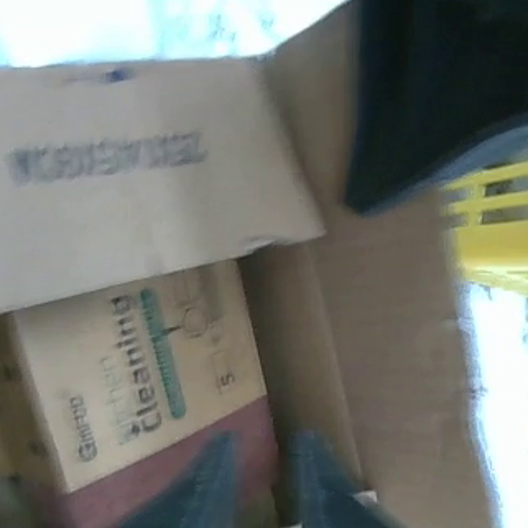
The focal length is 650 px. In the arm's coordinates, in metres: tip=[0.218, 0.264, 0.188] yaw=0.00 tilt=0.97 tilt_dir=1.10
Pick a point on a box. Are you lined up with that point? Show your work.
Box: pixel (362, 336)
Spot straight below the gripper: (134, 410)
Gap right in the picture ≈ 0.081 m
Gap up in the picture ≈ 0.024 m
Picture right, in the arm's axes = (cos(yaw), sin(yaw)) = (cos(0.00), sin(0.00)) = (1.000, 0.000)
Picture up, in the arm's axes = (-sin(yaw), cos(yaw)) = (0.000, 1.000)
Move = gap right × picture right + gap up × picture up = 0.081 × (1.000, 0.000) + 0.024 × (0.000, 1.000) = (0.081, 0.024) m
New position = tip + move = (0.218, 0.264) + (0.081, 0.024) = (0.299, 0.288) m
Length of the move = √(0.081² + 0.024²) = 0.084 m
Lined up (within 0.02 m)? 0.084 ≥ 0.02, so no
